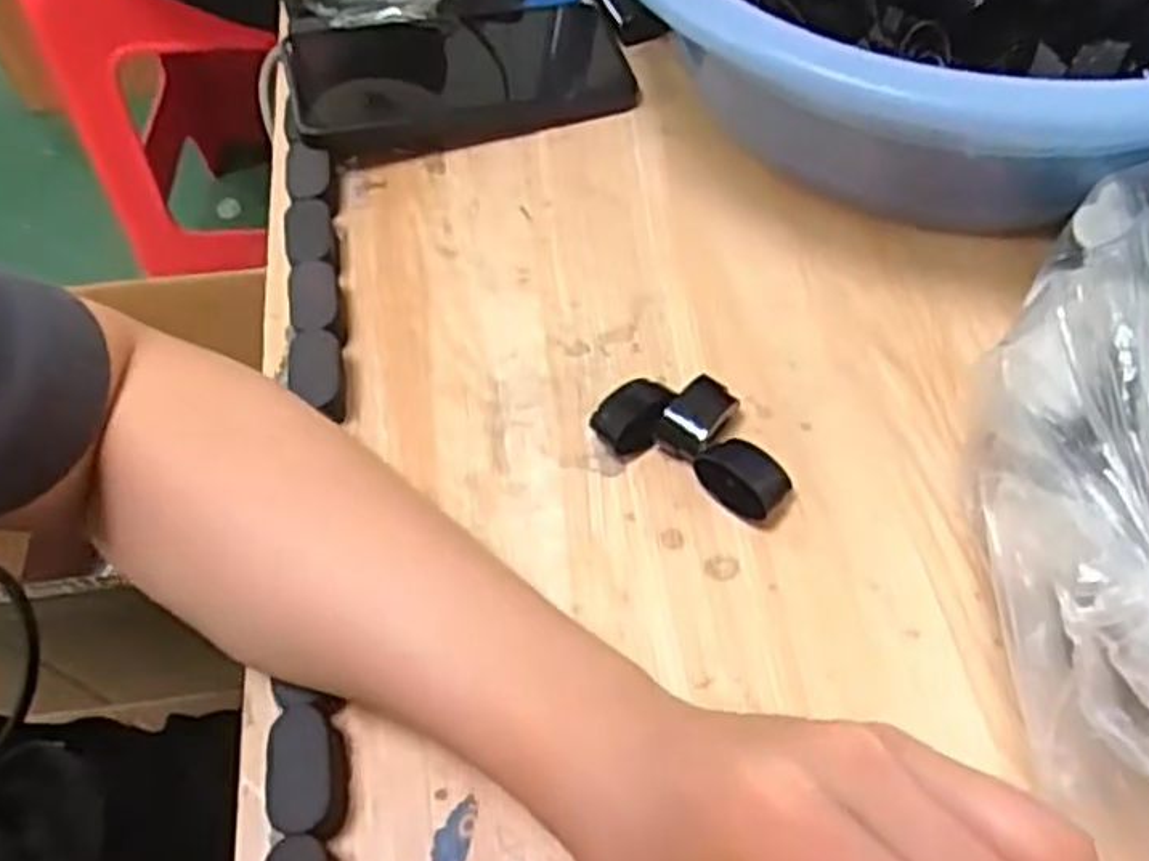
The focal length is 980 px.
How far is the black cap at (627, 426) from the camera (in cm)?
37.6
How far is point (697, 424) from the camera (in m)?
0.366
